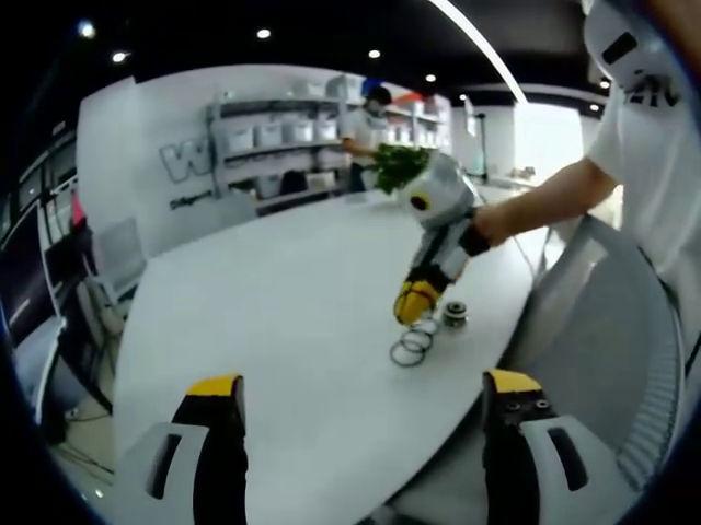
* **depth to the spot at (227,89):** 176.1 cm
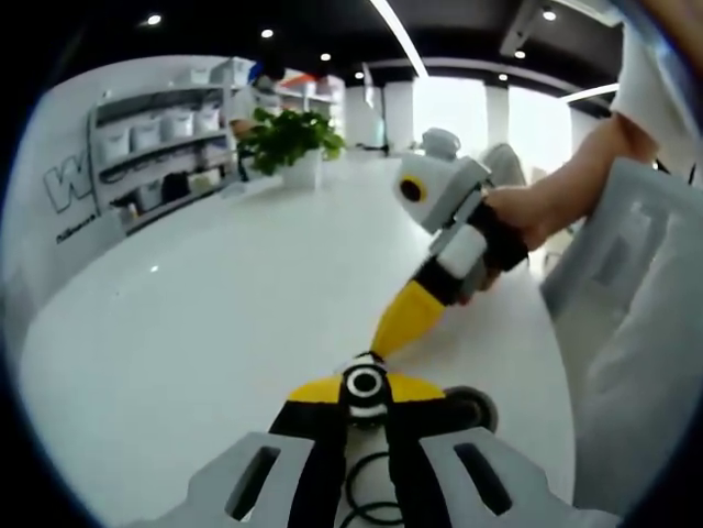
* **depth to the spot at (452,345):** 16.2 cm
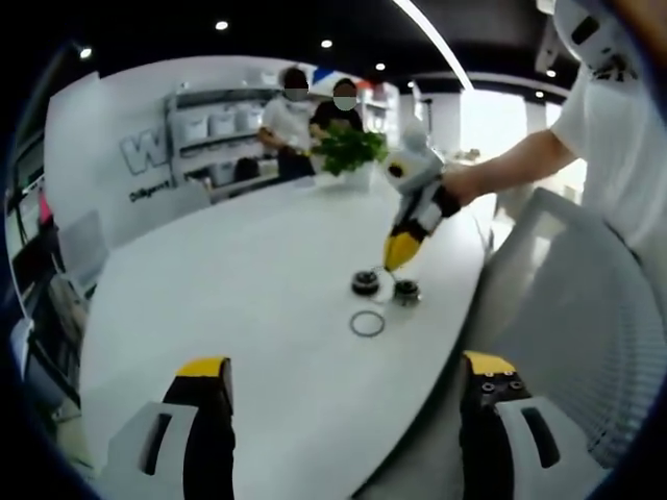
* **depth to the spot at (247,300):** 32.6 cm
